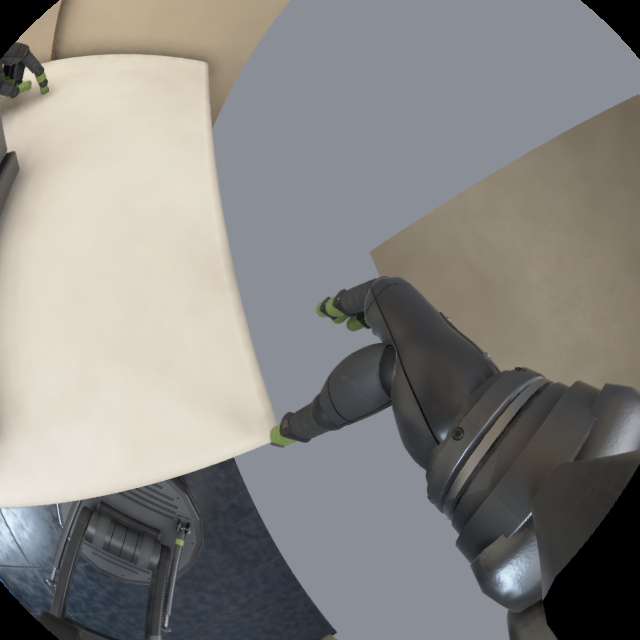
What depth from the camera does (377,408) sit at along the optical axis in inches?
3.96

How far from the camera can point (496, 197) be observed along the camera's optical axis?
1126mm

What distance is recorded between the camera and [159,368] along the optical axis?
145mm

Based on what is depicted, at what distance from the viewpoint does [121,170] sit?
0.155m

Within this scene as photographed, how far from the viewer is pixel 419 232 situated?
159.9 centimetres

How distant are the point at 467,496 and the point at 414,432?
30 millimetres

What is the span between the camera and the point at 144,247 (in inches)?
6.27

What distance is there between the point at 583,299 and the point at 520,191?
72.6 centimetres

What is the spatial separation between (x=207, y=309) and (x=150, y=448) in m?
0.112

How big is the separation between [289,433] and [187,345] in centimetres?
9.6

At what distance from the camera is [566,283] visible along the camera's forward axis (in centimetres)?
89.4

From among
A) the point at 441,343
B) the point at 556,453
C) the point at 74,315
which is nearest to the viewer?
the point at 556,453

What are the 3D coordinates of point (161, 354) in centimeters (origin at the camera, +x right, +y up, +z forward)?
(-11.1, -2.4, 14.9)

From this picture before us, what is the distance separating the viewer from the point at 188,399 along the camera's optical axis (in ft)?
0.495

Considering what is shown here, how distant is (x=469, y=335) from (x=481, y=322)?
0.124 m

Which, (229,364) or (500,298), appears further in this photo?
(500,298)

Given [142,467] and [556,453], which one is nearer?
[556,453]

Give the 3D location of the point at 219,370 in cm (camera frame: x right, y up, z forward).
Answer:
(-7.4, -3.7, 17.2)

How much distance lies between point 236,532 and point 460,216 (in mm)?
2138

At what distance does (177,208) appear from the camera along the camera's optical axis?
0.185 m

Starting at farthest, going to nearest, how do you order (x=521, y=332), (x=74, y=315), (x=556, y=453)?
(x=521, y=332) > (x=74, y=315) > (x=556, y=453)

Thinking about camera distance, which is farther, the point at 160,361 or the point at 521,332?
the point at 521,332

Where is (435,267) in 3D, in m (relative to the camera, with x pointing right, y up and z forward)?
(0.793, 0.361, 1.558)
